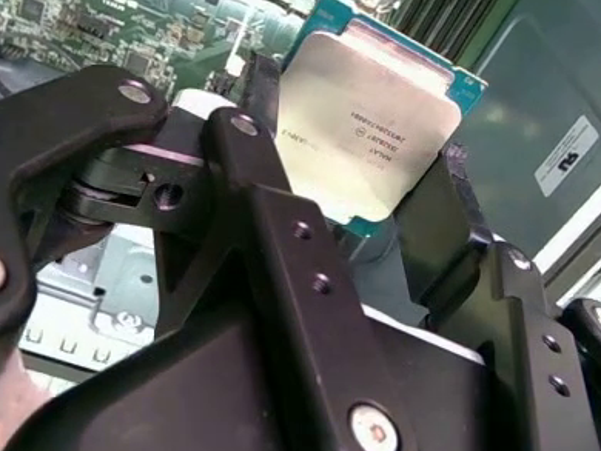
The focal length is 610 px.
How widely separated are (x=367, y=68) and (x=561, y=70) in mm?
143

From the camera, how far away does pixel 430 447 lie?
75 millimetres

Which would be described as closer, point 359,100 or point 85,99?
point 85,99

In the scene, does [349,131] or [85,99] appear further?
[349,131]

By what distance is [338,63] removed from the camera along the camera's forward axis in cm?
13.5

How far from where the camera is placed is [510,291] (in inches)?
4.28

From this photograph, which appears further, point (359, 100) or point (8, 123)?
point (359, 100)

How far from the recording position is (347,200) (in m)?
0.147

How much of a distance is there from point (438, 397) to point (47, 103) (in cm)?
7.0

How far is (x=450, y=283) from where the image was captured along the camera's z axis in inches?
4.96

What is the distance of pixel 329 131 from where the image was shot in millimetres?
141

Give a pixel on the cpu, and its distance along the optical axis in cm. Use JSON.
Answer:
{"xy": [376, 114], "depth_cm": 14.0}

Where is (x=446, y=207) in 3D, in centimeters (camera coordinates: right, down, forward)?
(3.3, -0.4, 13.7)

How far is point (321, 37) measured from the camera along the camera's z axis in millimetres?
135

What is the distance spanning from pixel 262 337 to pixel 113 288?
257 mm

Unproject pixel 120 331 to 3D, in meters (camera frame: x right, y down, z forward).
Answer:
(-0.097, 0.057, 0.335)

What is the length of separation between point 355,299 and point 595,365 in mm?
55

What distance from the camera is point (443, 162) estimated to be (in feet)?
0.471
